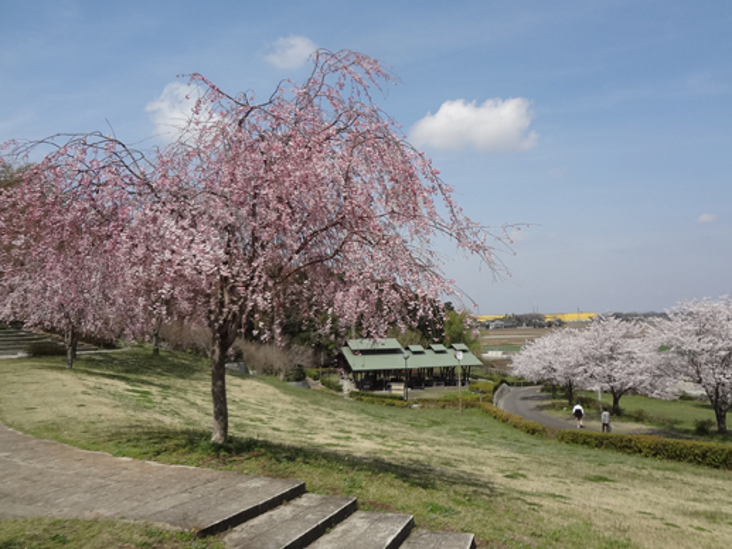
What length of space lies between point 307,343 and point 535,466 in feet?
134

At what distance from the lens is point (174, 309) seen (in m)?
10.0

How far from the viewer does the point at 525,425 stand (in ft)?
102

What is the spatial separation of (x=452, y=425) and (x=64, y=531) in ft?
93.5

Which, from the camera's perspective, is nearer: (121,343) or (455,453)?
(455,453)

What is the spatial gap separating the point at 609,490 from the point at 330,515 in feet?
35.4

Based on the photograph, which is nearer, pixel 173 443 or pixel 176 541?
pixel 176 541

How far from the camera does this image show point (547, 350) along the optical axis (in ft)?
170

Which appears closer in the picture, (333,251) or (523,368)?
(333,251)

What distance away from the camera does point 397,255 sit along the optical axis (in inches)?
337

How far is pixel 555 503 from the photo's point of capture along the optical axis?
1039 centimetres

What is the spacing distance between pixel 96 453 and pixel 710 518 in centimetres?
1278

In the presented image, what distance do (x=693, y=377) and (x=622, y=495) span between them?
2252 cm

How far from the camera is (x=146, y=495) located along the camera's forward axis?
628 centimetres

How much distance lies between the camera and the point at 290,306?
11.1 meters

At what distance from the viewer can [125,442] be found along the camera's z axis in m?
9.50

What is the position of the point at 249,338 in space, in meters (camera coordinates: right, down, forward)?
(-11.04, 6.12, 49.81)

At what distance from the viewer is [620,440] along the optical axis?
26.2 metres

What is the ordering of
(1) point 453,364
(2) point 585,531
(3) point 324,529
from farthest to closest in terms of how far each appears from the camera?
(1) point 453,364, (2) point 585,531, (3) point 324,529

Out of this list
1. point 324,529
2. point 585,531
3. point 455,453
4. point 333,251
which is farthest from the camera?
point 455,453

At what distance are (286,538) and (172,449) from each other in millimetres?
4445

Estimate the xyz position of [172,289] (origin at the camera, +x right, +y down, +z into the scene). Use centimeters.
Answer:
(-337, 26, 911)

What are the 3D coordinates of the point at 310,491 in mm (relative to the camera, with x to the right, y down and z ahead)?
(-772, 3034, 7312)
